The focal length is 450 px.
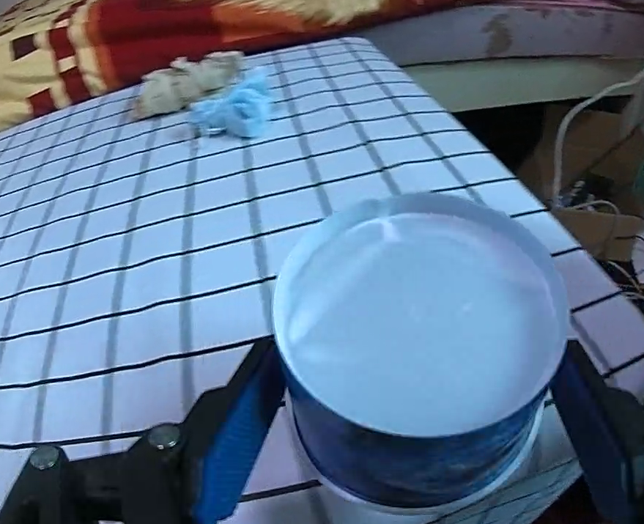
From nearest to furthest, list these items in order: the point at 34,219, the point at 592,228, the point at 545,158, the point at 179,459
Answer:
the point at 179,459, the point at 34,219, the point at 592,228, the point at 545,158

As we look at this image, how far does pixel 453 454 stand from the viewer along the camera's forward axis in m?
0.087

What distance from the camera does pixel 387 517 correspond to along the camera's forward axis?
0.155m

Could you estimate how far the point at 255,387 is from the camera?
0.101 meters

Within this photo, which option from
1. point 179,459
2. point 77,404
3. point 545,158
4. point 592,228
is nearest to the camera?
point 179,459

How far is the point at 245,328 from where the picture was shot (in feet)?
0.722

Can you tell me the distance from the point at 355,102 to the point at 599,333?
0.294 m

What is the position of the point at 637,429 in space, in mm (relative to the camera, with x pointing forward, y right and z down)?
(66, 58, 34)

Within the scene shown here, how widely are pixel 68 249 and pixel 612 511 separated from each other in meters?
0.333

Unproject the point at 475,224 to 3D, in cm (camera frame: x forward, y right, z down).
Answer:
(10.8, 3.9, -0.9)

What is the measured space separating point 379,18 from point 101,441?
1.977ft

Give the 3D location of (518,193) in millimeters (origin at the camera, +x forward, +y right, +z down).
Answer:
(268, 127, -44)

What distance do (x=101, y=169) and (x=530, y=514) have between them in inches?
18.43

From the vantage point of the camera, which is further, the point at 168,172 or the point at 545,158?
the point at 545,158

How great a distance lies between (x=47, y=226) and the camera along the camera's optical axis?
315mm

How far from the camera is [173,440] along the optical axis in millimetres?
81

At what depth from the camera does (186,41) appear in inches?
20.67

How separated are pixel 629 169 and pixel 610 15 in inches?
13.60

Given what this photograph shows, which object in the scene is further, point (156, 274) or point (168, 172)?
point (168, 172)

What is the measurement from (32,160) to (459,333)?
49.0cm

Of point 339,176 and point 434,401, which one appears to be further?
point 339,176

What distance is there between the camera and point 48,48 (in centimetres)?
49.2

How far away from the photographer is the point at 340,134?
0.347 meters
